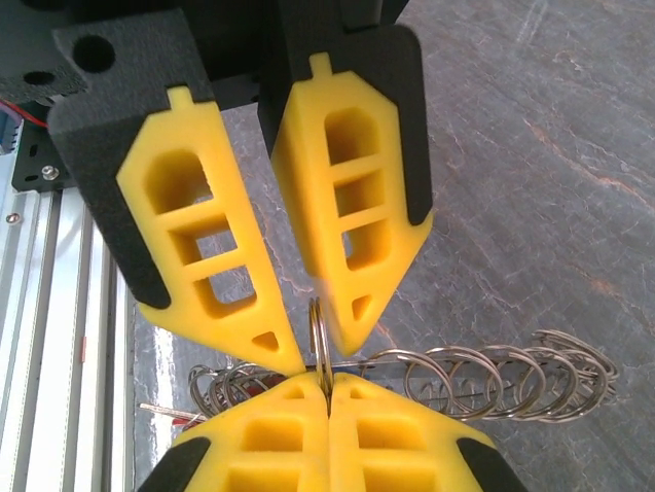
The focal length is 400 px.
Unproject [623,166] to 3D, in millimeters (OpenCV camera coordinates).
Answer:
(279, -75, 371)

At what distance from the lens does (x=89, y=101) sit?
65mm

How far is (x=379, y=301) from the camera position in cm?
9.4

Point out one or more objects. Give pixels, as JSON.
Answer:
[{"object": "keyring", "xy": [320, 334]}]

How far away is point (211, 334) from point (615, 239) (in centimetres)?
36.4

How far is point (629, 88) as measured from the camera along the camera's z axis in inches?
16.76

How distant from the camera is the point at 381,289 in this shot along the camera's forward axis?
9.3 centimetres

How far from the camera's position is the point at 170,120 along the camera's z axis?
0.07 meters

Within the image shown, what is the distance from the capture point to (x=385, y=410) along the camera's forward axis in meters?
0.07

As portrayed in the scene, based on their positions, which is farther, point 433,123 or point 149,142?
point 433,123

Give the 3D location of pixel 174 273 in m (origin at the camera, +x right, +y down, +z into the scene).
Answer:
(-0.029, 0.005, 0.077)

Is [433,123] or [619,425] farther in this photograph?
[433,123]

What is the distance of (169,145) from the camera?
70 mm

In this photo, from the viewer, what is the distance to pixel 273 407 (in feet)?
0.24

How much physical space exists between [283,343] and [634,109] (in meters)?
0.49

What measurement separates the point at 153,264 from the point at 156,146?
0.071 ft

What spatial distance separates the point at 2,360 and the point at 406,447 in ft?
1.08

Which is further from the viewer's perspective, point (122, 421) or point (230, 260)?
point (122, 421)
